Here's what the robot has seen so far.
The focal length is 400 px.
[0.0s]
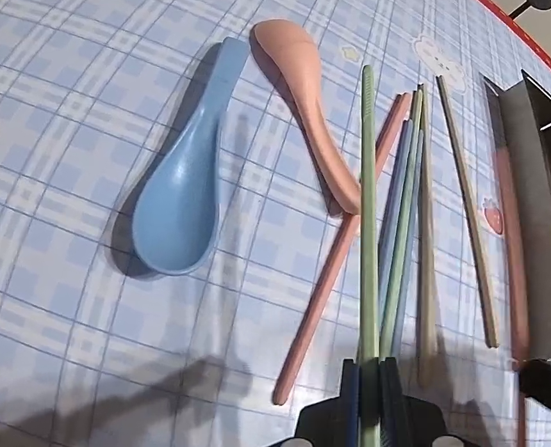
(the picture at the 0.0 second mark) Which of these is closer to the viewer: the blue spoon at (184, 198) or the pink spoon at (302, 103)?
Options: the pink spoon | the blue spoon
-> the blue spoon
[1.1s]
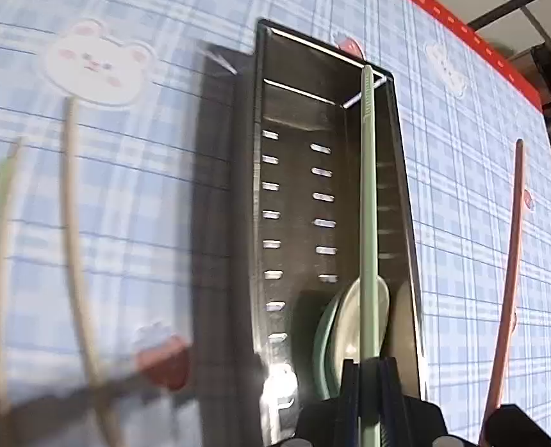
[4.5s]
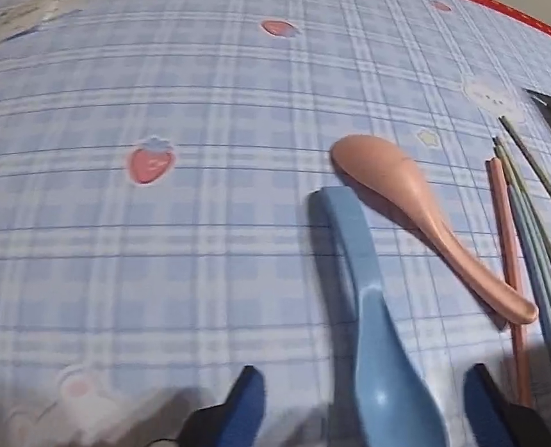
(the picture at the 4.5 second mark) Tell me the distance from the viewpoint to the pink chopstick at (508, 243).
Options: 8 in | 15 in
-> 8 in
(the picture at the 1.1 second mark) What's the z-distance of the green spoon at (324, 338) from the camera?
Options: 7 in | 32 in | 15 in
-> 7 in
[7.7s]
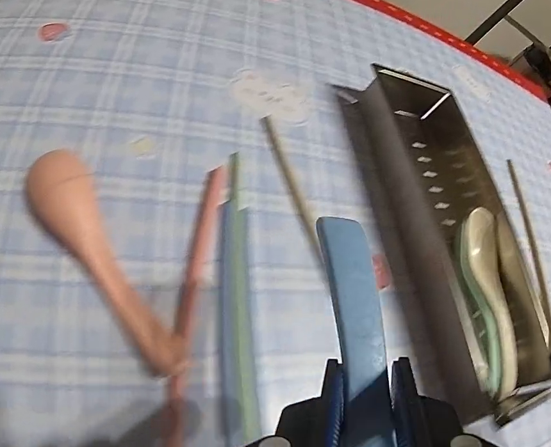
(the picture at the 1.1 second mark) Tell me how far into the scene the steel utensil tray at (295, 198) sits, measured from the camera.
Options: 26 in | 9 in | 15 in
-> 9 in
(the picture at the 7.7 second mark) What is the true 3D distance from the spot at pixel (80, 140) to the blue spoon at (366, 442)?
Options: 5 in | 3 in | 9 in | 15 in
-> 9 in
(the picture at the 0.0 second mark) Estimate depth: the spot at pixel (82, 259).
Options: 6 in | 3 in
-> 6 in
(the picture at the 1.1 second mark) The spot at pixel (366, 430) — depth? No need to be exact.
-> 4 in
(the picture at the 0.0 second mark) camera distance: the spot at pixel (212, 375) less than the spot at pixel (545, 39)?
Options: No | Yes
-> Yes
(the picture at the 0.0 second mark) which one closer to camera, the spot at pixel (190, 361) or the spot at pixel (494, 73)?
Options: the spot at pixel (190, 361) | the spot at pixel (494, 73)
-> the spot at pixel (190, 361)
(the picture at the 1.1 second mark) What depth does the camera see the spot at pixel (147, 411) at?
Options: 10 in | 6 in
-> 6 in
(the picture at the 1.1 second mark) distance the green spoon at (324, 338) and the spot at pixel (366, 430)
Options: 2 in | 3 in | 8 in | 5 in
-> 3 in
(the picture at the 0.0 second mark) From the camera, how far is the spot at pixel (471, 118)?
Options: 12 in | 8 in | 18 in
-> 12 in
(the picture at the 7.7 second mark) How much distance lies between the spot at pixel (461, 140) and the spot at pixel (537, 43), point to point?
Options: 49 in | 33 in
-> 49 in
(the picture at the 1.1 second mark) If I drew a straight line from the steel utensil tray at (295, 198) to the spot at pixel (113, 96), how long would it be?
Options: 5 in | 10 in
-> 5 in
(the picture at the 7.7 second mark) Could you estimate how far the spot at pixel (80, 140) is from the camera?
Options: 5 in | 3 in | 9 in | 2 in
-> 9 in
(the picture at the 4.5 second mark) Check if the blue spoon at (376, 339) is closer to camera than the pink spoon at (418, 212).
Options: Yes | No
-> Yes
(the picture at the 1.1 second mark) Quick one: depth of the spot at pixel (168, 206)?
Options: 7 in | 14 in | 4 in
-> 7 in
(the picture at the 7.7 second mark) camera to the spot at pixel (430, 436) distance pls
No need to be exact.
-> 3 in
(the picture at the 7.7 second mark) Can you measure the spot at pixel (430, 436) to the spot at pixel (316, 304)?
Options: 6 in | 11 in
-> 6 in
